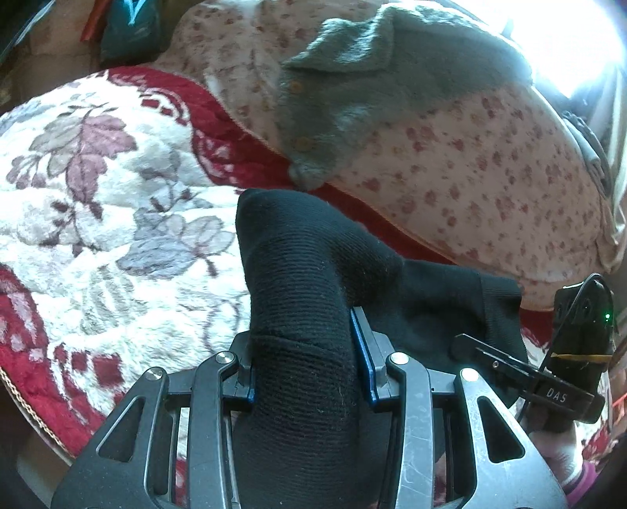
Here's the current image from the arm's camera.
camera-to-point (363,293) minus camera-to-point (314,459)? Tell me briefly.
About 71 millimeters further away.
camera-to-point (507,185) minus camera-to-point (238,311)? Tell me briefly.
About 208 millimeters further away.
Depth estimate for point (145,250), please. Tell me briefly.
Roughly 205 millimeters.
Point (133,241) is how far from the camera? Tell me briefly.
208 millimeters from the camera.
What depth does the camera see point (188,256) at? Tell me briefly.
I'd estimate 216 millimeters.
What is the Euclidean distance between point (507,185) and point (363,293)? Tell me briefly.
It comes to 541 millimeters.
